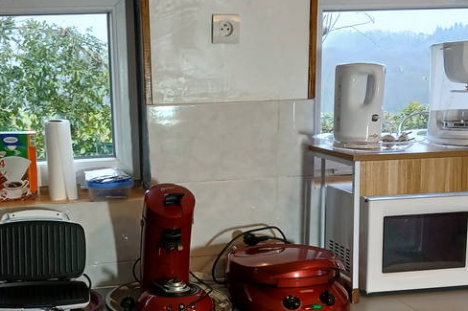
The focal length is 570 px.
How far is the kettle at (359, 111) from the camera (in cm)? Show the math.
Opposite edges: (360, 62), (358, 148)
Actual size: about 24.4 cm
Size in pixels = sqrt((360 - 358)^2 + (148 - 62)^2) = 86 px
Depth = focal length * actual size / size in pixels = 570 * 24.4 / 86 = 161.7 cm
